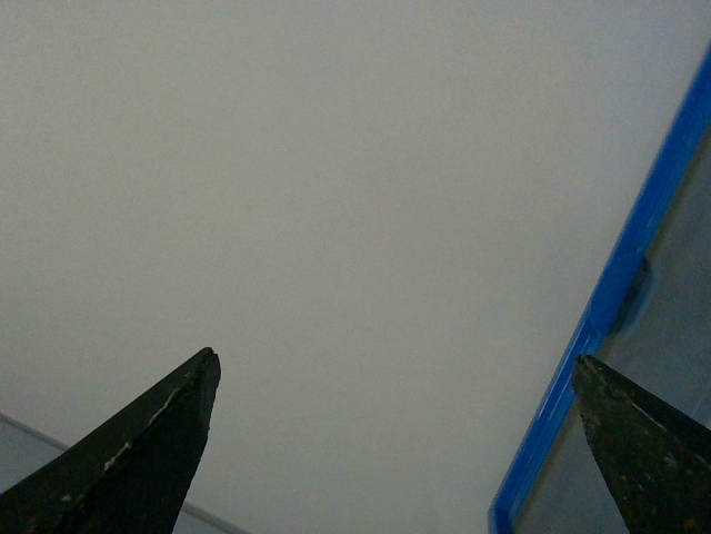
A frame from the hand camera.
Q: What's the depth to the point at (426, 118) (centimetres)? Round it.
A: Estimated at 45 cm.
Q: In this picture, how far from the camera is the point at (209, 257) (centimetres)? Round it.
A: Depth: 52 cm.
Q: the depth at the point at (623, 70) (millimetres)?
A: Around 415 mm.
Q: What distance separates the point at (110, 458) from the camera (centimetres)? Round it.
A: I'd estimate 6 cm.
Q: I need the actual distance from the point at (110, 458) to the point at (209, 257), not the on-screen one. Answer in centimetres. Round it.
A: Best guess: 47 cm.
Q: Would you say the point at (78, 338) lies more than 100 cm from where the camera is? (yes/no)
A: No
